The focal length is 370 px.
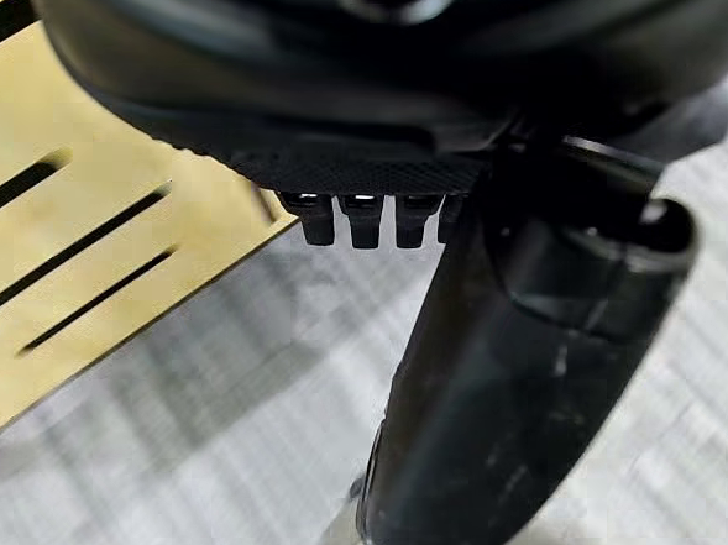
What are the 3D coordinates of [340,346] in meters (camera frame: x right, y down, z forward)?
(-0.038, 0.125, 0.625)

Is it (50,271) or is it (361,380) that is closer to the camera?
(50,271)

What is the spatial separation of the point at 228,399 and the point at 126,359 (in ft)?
0.573

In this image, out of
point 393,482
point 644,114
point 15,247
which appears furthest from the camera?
point 15,247

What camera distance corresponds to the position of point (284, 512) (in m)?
0.541

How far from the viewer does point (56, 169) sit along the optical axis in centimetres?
31.3

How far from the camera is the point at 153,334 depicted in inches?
24.74

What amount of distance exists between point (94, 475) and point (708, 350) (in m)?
1.029

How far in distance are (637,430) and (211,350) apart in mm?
710

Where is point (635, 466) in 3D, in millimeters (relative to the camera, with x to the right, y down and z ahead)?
(436, 311, 558)

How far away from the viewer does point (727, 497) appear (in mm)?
542

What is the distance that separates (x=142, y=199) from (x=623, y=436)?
0.749m

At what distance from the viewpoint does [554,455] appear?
0.199 feet

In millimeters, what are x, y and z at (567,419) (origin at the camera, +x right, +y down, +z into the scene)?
(33, 24, 57)

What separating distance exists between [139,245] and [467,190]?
45.5cm

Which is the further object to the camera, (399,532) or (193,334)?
(193,334)

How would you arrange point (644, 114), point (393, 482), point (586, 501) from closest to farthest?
point (644, 114), point (393, 482), point (586, 501)

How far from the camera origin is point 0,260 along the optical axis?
1.132ft

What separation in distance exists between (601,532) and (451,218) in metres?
0.659

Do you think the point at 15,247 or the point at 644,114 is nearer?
the point at 644,114

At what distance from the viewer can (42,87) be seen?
262 mm

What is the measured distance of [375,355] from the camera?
2.037 ft

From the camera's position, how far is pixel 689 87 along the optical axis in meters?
0.047
